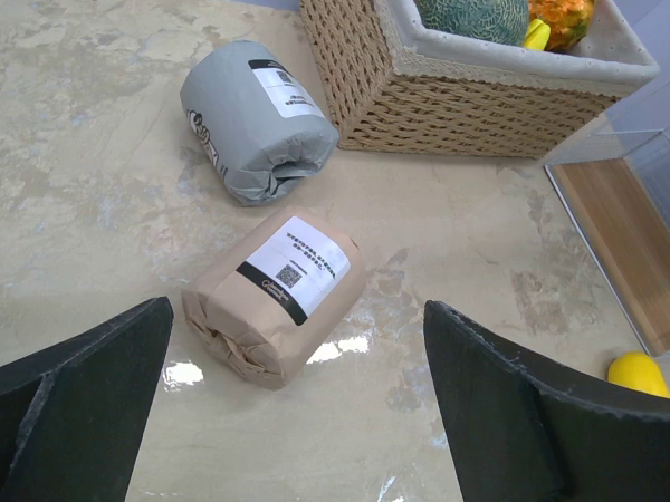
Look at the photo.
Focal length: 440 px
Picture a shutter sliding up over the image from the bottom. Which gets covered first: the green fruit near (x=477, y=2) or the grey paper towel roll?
the grey paper towel roll
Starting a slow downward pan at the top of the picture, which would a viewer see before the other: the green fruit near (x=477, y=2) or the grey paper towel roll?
the green fruit
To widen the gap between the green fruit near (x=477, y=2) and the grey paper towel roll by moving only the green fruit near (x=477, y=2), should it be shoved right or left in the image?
right
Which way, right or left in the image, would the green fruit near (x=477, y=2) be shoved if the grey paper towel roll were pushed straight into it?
right
